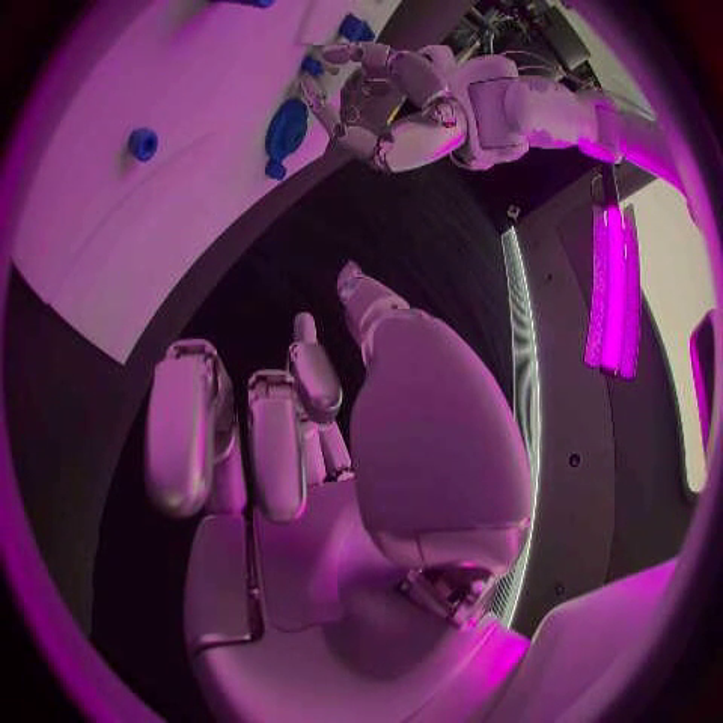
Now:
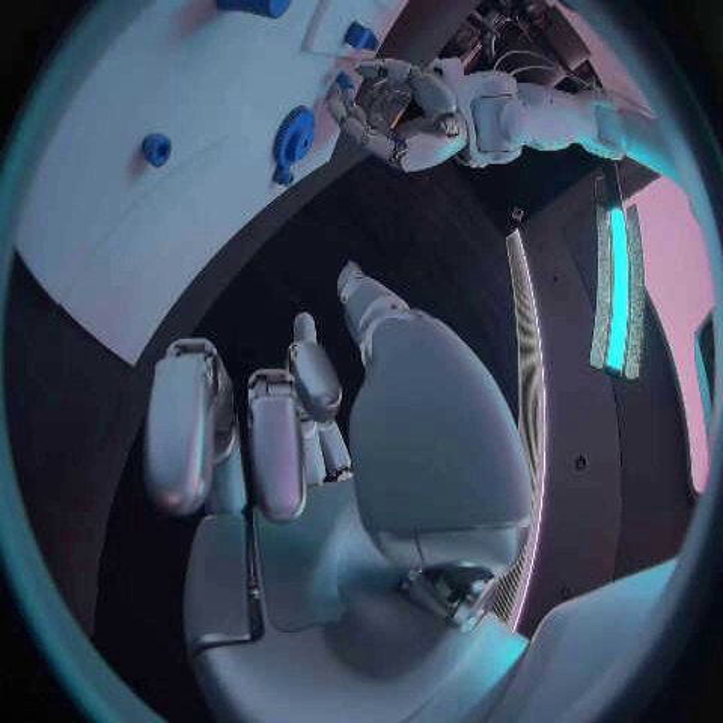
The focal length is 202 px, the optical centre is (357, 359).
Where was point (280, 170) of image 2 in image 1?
[273, 164]
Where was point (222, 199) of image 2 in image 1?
[210, 194]
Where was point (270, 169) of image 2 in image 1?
[262, 163]
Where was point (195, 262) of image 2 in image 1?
[183, 260]
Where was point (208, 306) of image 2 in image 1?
[198, 305]
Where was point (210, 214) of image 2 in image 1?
[198, 210]
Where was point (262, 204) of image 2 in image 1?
[253, 199]
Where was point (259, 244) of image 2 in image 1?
[251, 241]
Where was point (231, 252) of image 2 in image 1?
[221, 249]
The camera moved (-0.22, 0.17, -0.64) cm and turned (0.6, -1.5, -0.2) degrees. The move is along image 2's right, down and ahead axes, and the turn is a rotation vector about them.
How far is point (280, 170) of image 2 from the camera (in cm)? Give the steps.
Same point in image 1: (273, 164)
Lens distortion: too large to triangulate
Depth by eye: about 18.8 cm
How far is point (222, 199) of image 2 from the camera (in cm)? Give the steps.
Same point in image 1: (210, 194)
Lens distortion: too large to triangulate
Depth by eye: about 14.3 cm
